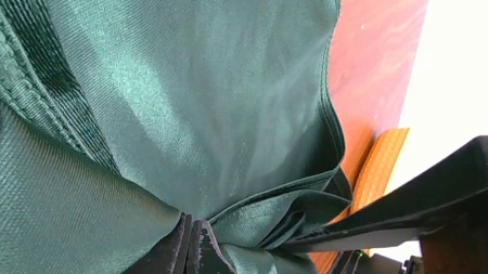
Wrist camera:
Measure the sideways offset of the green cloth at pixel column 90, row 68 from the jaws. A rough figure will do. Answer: That's 2 cm left.
